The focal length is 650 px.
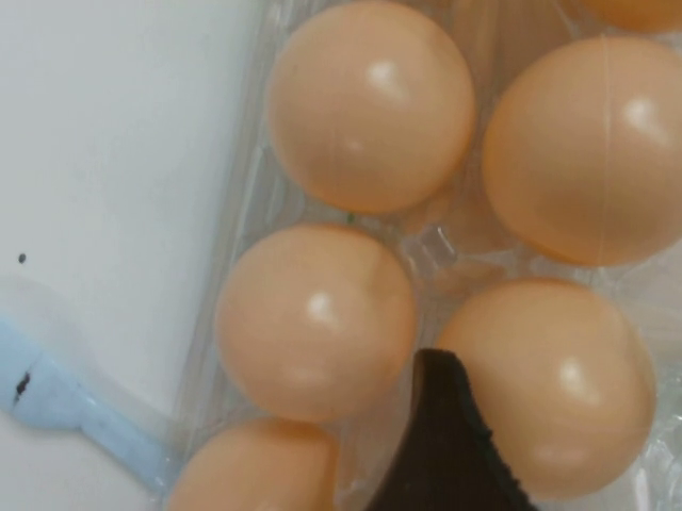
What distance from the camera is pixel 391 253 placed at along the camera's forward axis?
0.147 meters

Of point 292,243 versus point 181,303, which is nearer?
point 292,243

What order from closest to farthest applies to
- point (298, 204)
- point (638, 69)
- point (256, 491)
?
point (638, 69) < point (256, 491) < point (298, 204)

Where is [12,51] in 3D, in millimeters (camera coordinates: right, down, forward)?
(-108, -69, 212)

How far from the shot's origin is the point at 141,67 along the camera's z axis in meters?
0.199

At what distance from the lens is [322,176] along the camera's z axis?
0.134m

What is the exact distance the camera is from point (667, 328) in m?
0.154

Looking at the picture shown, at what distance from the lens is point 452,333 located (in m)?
0.131

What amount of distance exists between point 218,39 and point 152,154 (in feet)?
0.131

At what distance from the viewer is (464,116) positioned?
131 millimetres

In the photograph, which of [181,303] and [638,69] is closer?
[638,69]

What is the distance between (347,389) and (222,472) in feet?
0.115

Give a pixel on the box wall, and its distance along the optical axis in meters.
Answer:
(237,218), 0.192 meters

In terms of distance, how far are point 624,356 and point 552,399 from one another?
0.018 meters

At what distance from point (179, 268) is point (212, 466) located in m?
0.071

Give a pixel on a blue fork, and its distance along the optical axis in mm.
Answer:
(60,405), 203 mm

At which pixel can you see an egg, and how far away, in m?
[549,384], 0.116 m

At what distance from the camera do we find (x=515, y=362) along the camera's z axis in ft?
0.390

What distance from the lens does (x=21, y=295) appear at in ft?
0.705

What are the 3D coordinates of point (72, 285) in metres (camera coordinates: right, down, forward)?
(-0.087, 0.008, 0.210)
